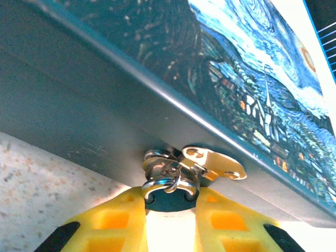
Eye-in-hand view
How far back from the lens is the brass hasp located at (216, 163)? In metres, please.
I'd say 0.062 metres.
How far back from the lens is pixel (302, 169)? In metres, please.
I'd say 0.075 metres.
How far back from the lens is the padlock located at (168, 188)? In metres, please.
I'd say 0.074 metres.
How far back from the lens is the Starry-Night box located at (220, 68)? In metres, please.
I'd say 0.064 metres.
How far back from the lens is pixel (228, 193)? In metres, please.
I'd say 0.093 metres.
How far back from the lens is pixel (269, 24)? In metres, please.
I'd say 0.109 metres.
